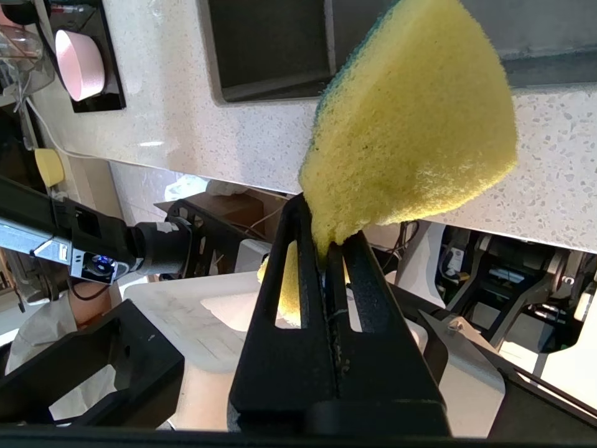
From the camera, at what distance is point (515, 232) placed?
0.291 m

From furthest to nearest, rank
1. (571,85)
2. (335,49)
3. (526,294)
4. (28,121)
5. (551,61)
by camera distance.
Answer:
(28,121)
(526,294)
(335,49)
(551,61)
(571,85)

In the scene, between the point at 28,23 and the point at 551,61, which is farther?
the point at 28,23

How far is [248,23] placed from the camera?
53.3 cm

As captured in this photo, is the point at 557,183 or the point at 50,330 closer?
the point at 557,183

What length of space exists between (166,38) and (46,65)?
2.093 ft

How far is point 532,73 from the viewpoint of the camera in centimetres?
31.9

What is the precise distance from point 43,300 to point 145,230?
93.6 centimetres

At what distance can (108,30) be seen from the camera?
0.674 metres

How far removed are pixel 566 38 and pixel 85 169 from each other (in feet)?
4.000

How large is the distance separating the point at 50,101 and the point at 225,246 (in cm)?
82.8

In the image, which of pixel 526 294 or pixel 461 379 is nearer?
pixel 461 379

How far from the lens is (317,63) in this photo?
0.619 meters

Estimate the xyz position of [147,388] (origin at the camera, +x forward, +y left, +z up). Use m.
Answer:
(0.250, 0.096, -0.104)

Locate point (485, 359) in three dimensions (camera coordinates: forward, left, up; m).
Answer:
(0.377, -0.172, -0.125)

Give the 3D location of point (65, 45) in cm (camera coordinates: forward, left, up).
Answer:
(68.6, 40.9, 31.3)

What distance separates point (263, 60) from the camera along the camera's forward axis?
1.832 feet

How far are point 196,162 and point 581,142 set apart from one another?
47.2 cm

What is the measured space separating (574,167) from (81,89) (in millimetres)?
737

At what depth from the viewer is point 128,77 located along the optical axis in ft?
2.209

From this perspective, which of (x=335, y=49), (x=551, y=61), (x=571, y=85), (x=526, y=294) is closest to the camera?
(x=571, y=85)

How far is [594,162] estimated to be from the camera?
0.804 ft

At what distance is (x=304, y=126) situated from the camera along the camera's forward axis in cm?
40.8
